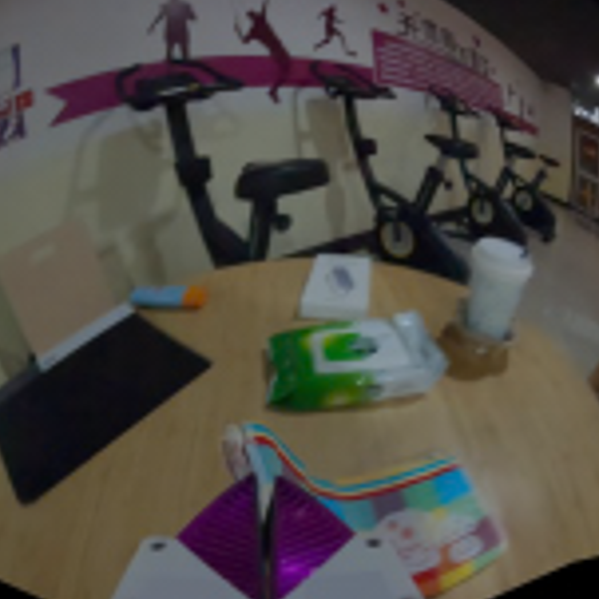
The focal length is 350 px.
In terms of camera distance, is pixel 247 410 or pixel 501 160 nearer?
pixel 247 410

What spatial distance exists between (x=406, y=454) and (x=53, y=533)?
0.388m

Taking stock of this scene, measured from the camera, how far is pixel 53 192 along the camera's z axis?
1379mm

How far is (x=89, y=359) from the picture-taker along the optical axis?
45.3 centimetres

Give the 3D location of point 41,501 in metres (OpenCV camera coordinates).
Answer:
(-0.284, 0.215, 0.253)

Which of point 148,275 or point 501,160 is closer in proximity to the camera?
point 148,275

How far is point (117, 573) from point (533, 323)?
2493 mm

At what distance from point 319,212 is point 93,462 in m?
2.377

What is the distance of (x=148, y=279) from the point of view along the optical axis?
6.441 ft

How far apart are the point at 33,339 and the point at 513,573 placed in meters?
1.399

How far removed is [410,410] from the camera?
380mm

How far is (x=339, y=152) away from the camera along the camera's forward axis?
2360mm

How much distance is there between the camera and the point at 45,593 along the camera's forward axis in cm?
16.0

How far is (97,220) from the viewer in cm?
160.7

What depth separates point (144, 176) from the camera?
1.669 m

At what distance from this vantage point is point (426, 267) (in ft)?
6.632

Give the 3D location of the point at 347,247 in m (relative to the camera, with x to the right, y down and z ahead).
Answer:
(0.387, -0.423, 2.782)

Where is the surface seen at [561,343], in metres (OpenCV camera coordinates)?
(1.746, 0.204, 1.780)

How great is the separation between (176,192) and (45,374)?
1619 mm

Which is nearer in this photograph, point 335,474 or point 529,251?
point 335,474

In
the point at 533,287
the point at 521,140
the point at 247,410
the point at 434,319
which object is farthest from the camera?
the point at 521,140

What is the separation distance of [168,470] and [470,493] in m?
0.310

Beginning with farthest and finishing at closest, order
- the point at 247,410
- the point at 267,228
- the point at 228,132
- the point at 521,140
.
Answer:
the point at 521,140 → the point at 228,132 → the point at 267,228 → the point at 247,410
